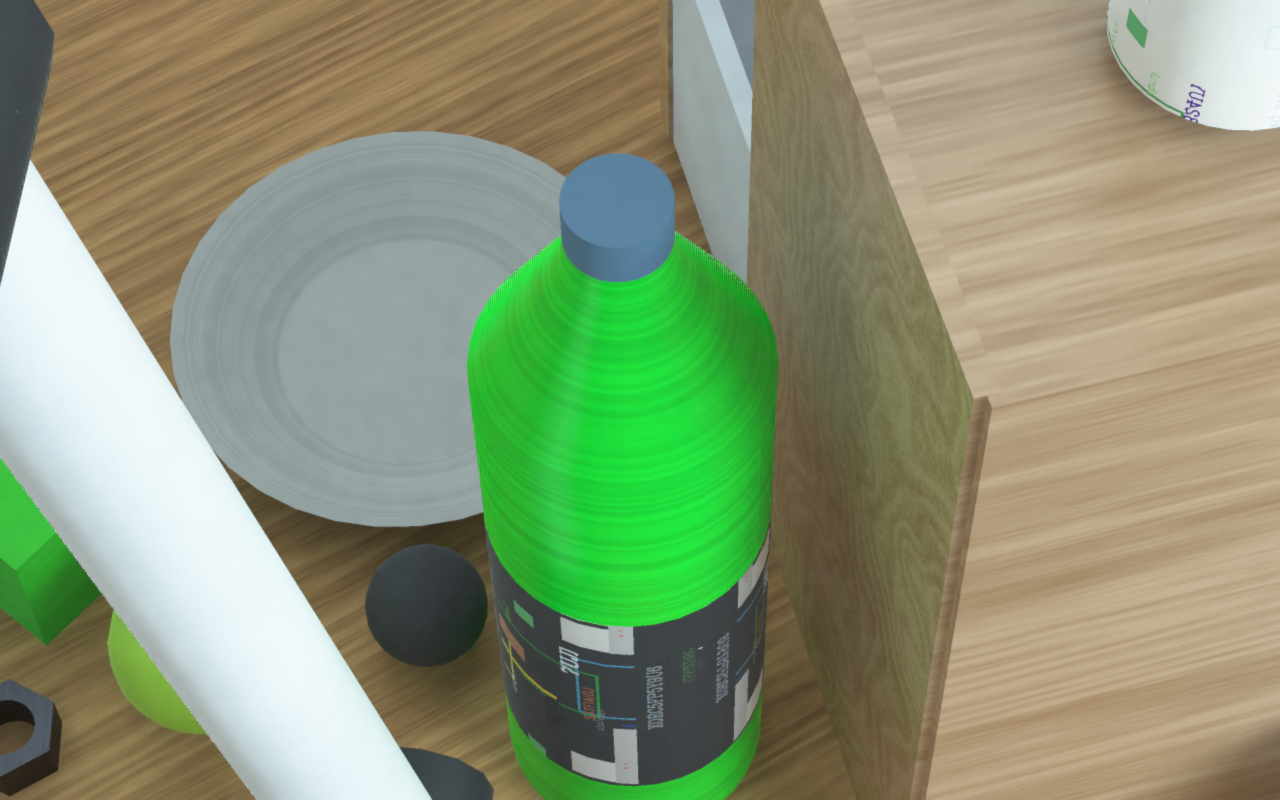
Which of the plate at <357, 320> and the bottle at <627, 497> is at the front, depth-wise?

The bottle.

Which is closer to where the photo was taken from, point <953, 780> or point <290, 463>?

Point <953, 780>.

Tell me how far into the scene the ball at <426, 605> sits, measured from the camera. Report lengths in m. Roughly is fine.

1.00 metres.

What depth does the camera see point <641, 799> at (m)? Roughly is fine.

0.98 metres.

Tell me how far into the scene point <1244, 109> sits, measured from the camera. Report lengths in m. Roughly is fine.

0.73 metres.

Need to know how much deeper point <919, 687> is than point <19, 168>. Report lengths in m. Roughly is fine.

0.28 metres.

